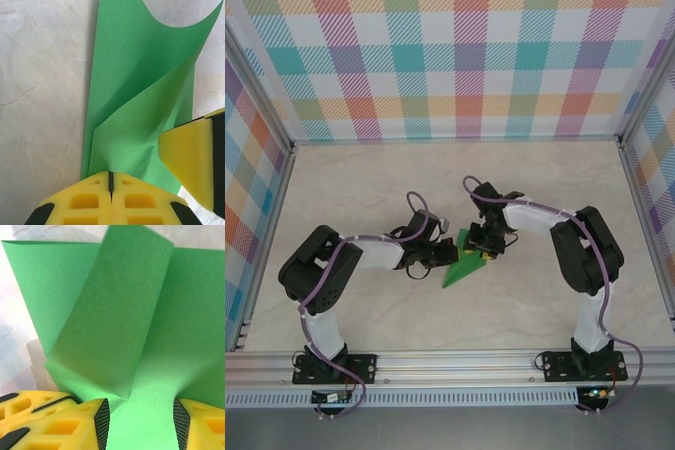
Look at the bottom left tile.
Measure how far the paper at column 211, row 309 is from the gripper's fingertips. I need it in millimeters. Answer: I estimate 59 millimeters.
